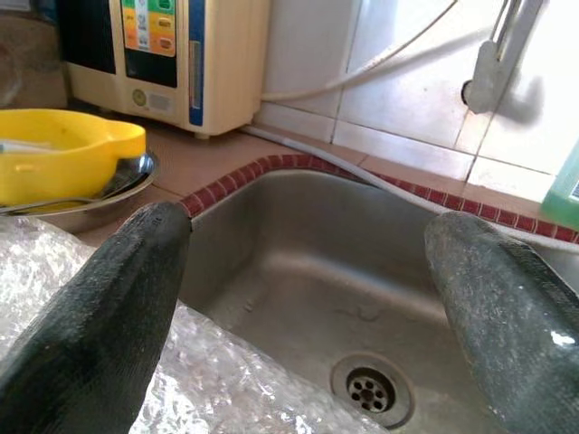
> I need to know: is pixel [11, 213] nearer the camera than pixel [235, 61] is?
yes
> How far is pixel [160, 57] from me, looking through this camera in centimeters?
38.6cm
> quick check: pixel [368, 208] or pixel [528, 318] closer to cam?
pixel [528, 318]
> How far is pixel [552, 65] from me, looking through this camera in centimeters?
38.6cm
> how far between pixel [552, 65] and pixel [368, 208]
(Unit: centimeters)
24.8cm
